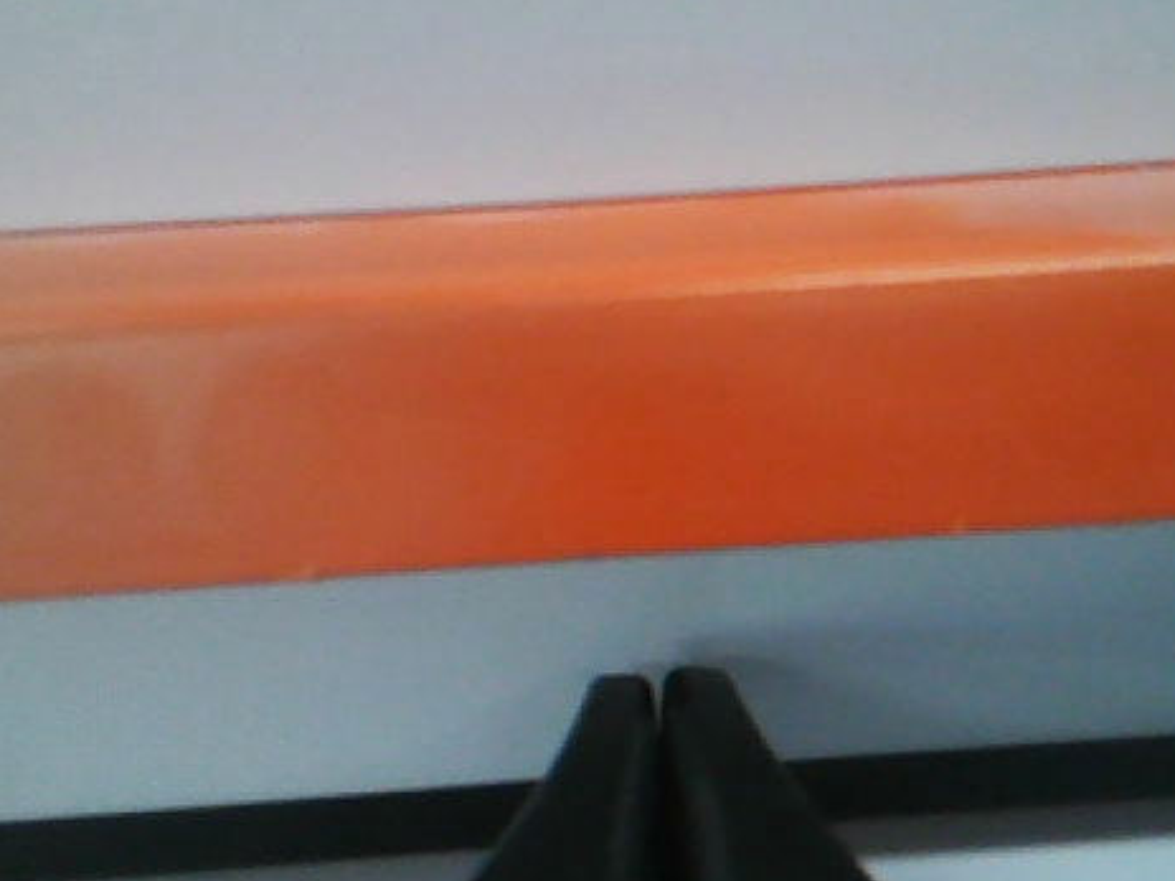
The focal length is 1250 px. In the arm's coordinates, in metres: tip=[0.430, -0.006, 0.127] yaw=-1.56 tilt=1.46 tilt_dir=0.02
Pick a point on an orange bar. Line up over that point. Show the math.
Orange bar: pixel (686, 377)
Spot straight below the gripper: (655, 756)
Gap right in the picture ≈ 0.004 m
Gap up in the picture ≈ -0.004 m
Picture right, in the arm's axes = (cos(yaw), sin(yaw)) = (cos(-1.56), sin(-1.56)) = (0.011, -1.000)
Picture up, in the arm's axes = (-sin(yaw), cos(yaw)) = (1.000, 0.011)
Move = gap right × picture right + gap up × picture up = 0.004 × (0.011, -1.000) + (-0.004) × (1.000, 0.011) = (-0.004, -0.004) m
Goal = tip + move = (0.430, -0.006) + (-0.004, -0.004) = (0.426, -0.010) m
Distance to move = √((-0.004)² + (-0.004)²) = 0.006 m
Lined up before moving (within 0.02 m)? 0.006 < 0.02, so yes
